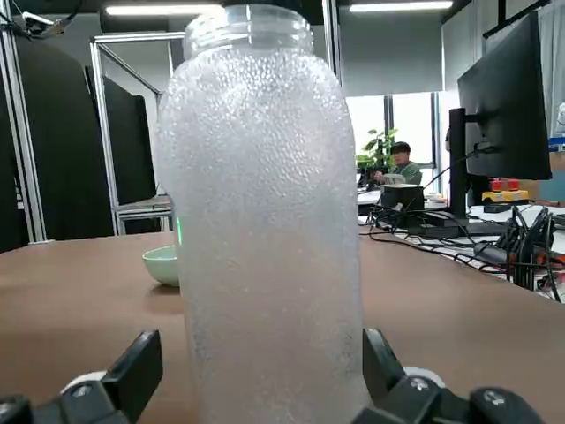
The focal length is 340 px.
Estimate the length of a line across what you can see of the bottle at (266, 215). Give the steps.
Physical size ≈ 7.2 cm
Edges: (176, 220), (355, 211)
Size in pixels = √((355 - 176)² + (220 - 211)²) = 179 px
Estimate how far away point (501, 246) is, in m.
0.60
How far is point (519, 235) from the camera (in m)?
0.54
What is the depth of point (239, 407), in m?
0.13
